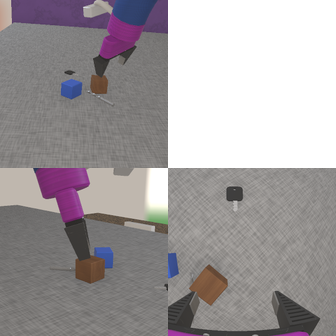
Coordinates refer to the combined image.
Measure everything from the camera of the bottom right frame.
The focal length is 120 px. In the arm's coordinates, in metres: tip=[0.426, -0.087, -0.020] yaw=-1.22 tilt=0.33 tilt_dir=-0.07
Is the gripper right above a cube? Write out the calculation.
Cube: at (209, 285)
Spot straight below the gripper: (231, 284)
Offset right in the image ≈ -0.028 m
Offset up in the image ≈ 0.010 m
Image right, in the arm's axes = (cos(yaw), sin(yaw)) = (cos(-1.22), sin(-1.22)) = (0.344, -0.939)
Image up, in the arm's axes = (-sin(yaw), cos(yaw)) = (0.939, 0.344)
Move = offset right * image right + offset up * image up = -0.028 * (0.344, -0.939) + 0.010 * (0.939, 0.344) = (0.000, 0.030) m
Target = tip + move = (0.426, -0.087) + (0.000, 0.030) = (0.426, -0.057) m
Length of the move = sqrt(0.000^2 + 0.030^2) = 0.030 m
Lined up (within 0.02 m)? 0.030 >= 0.02, so no
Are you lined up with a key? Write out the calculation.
Key: at (234, 196)
Spot straight below the gripper: (231, 284)
Offset right in the image ≈ 0.006 m
Offset up in the image ≈ 0.135 m
Image right, in the arm's axes = (cos(yaw), sin(yaw)) = (cos(-1.22), sin(-1.22)) = (0.344, -0.939)
Image up, in the arm's axes = (-sin(yaw), cos(yaw)) = (0.939, 0.344)
Move = offset right * image right + offset up * image up = 0.006 * (0.344, -0.939) + 0.135 * (0.939, 0.344) = (0.129, 0.041) m
Target = tip + move = (0.426, -0.087) + (0.129, 0.041) = (0.555, -0.046) m
Length of the move = sqrt(0.129^2 + 0.041^2) = 0.135 m
Lined up (within 0.02 m)? 0.135 >= 0.02, so no
